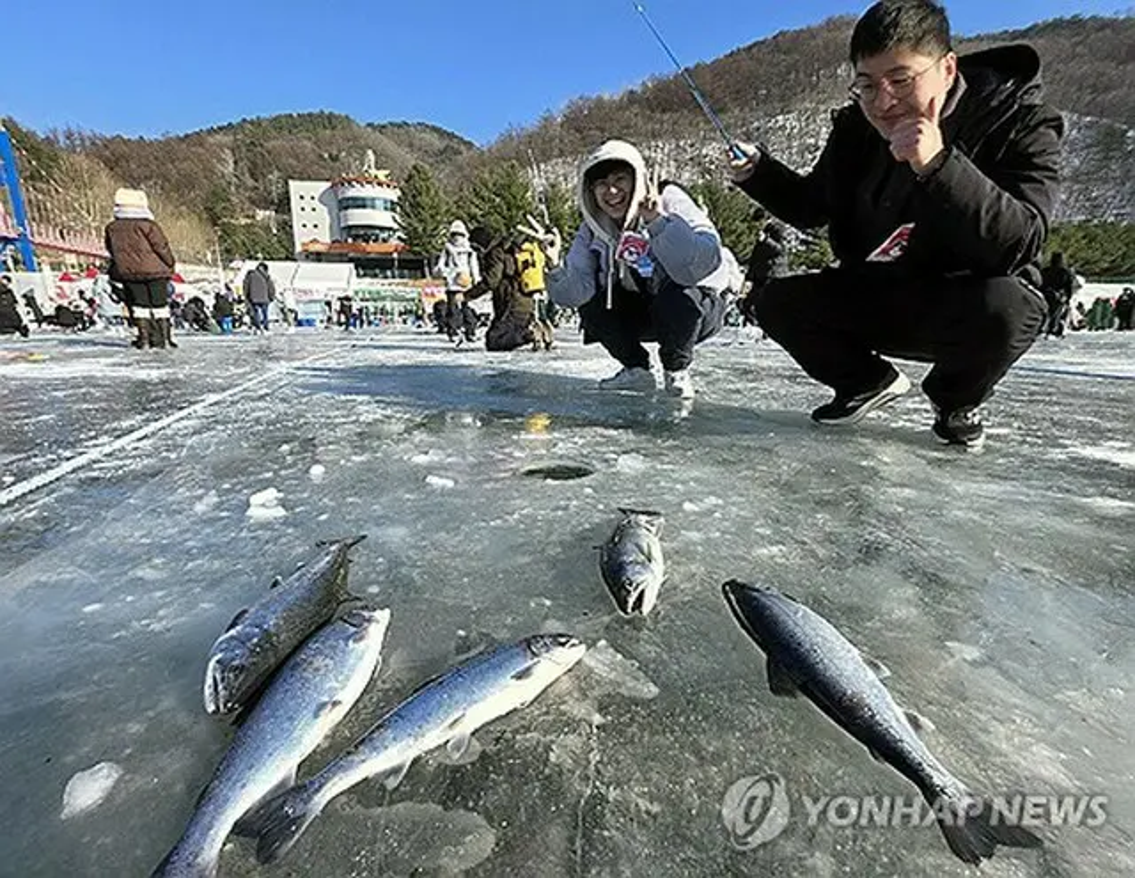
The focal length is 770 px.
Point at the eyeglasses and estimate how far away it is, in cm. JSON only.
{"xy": [889, 86], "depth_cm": 130.7}
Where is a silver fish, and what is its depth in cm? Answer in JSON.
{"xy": [421, 731], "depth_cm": 74.8}
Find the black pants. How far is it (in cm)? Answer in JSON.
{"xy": [905, 330], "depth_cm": 164.7}
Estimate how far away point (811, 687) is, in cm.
79.8
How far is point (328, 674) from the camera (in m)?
0.799
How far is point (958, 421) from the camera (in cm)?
162.6
